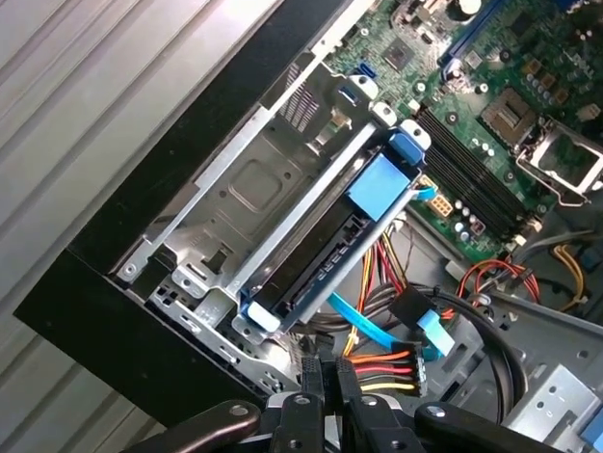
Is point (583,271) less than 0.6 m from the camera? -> Yes.
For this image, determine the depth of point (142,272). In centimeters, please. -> 16
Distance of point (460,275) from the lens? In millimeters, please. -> 350
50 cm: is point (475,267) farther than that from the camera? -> No.
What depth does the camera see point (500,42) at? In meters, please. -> 0.34
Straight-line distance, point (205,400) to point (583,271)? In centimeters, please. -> 38
